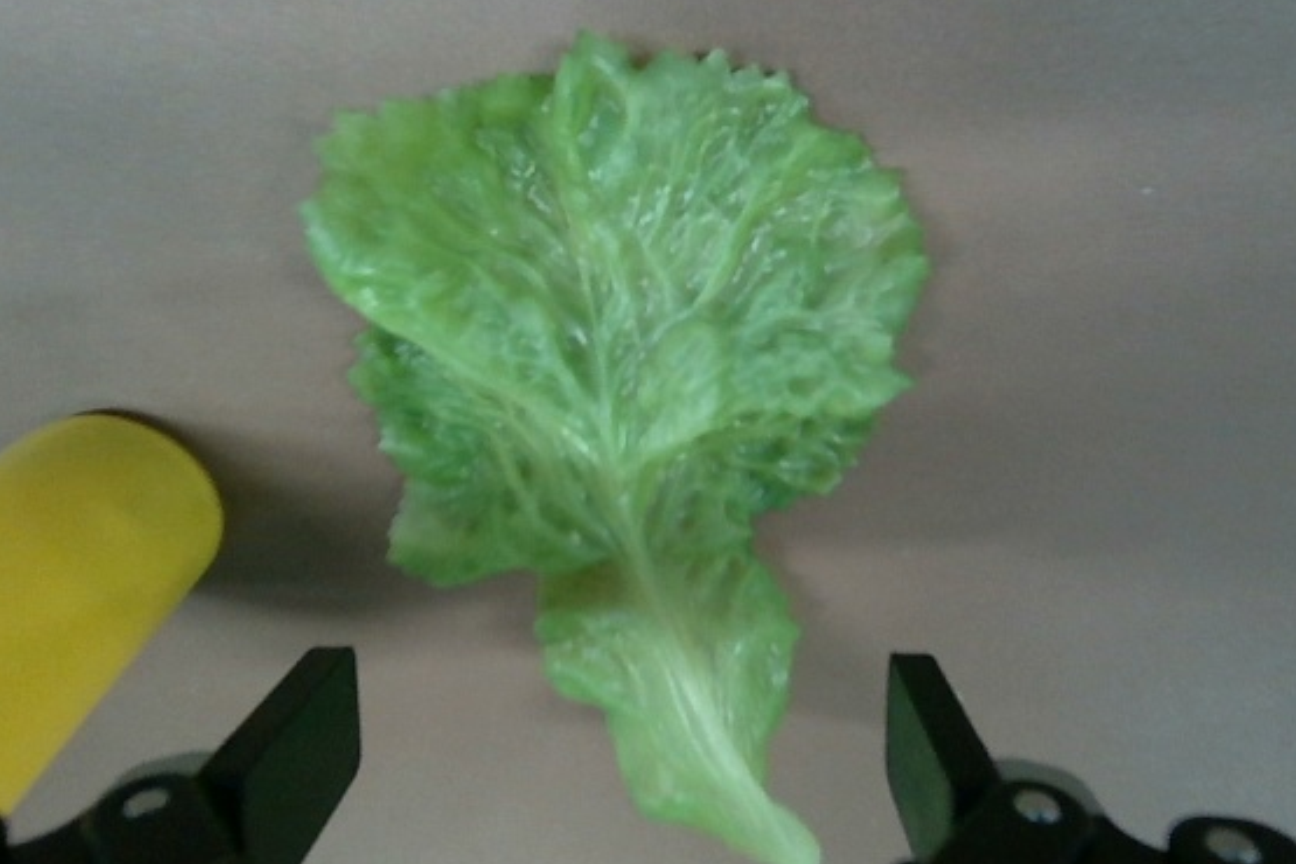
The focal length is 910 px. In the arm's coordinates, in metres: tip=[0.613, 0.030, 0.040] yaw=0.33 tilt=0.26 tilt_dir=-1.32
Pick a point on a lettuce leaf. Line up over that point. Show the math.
Lettuce leaf: pixel (633, 283)
Spot straight below the gripper: (637, 604)
Offset right in the image ≈ 0.000 m
Offset up in the image ≈ 0.065 m
Image right, in the arm's axes = (cos(yaw), sin(yaw)) = (cos(0.33), sin(0.33)) = (0.946, 0.324)
Image up, in the arm's axes = (-sin(yaw), cos(yaw)) = (-0.324, 0.946)
Move = offset right · image right + offset up · image up = 0.000 · (0.946, 0.324) + 0.065 · (-0.324, 0.946) = (-0.021, 0.061) m
New position = tip + move = (0.613, 0.030) + (-0.021, 0.061) = (0.592, 0.091) m
Length of the move = √((-0.021)² + 0.061²) = 0.065 m
Already lined up (within 0.02 m)? 0.065 ≥ 0.02, so no
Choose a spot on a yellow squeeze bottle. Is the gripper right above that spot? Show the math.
Yellow squeeze bottle: pixel (80, 538)
Spot straight below the gripper: (637, 604)
Offset right in the image ≈ -0.104 m
Offset up in the image ≈ 0.021 m
Image right, in the arm's axes = (cos(yaw), sin(yaw)) = (cos(0.33), sin(0.33)) = (0.946, 0.324)
Image up, in the arm's axes = (-sin(yaw), cos(yaw)) = (-0.324, 0.946)
Move = offset right · image right + offset up · image up = -0.104 · (0.946, 0.324) + 0.021 · (-0.324, 0.946) = (-0.105, -0.014) m
New position = tip + move = (0.613, 0.030) + (-0.105, -0.014) = (0.508, 0.016) m
Length of the move = √((-0.105)² + (-0.014)²) = 0.106 m
Lined up (within 0.02 m)? 0.106 ≥ 0.02, so no
